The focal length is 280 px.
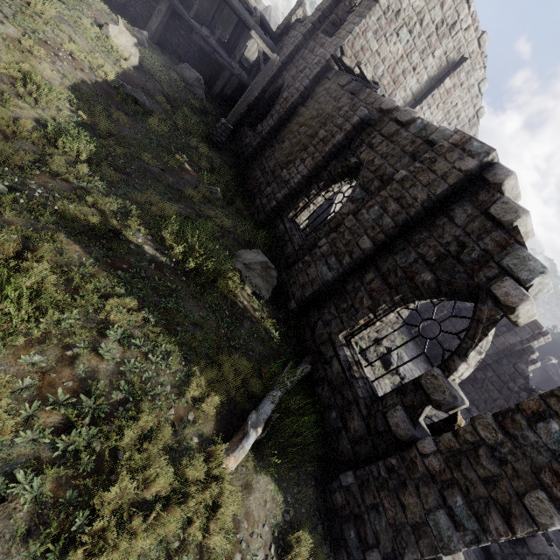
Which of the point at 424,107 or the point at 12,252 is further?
the point at 424,107

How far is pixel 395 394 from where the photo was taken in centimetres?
567

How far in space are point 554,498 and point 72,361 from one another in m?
6.33

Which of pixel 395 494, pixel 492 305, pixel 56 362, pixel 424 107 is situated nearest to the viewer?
pixel 56 362

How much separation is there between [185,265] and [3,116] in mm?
5121

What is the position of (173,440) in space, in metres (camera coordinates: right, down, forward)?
(-1.43, 2.16, 3.77)

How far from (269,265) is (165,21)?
18548 mm

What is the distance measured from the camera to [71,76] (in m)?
8.53

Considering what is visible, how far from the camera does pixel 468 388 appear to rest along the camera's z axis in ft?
53.8

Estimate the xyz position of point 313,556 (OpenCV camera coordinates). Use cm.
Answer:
(54, 446, 451)

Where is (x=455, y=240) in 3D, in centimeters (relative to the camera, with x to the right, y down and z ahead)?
(371, -84, 593)

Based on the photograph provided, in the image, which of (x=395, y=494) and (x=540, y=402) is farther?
(x=395, y=494)

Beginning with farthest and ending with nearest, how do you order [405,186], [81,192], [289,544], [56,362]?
[405,186] > [81,192] > [289,544] > [56,362]

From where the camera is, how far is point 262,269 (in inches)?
315

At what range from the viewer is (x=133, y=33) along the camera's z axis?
13.7 m

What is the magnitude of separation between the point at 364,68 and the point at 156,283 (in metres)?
10.3

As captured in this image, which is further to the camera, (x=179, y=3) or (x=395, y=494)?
(x=179, y=3)

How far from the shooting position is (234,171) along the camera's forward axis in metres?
12.9

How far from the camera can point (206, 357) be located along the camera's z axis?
16.6ft

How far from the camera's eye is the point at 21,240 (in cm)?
407

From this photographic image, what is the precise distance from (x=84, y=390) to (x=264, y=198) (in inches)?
380

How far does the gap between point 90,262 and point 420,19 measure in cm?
1637

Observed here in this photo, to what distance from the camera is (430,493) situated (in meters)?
4.41
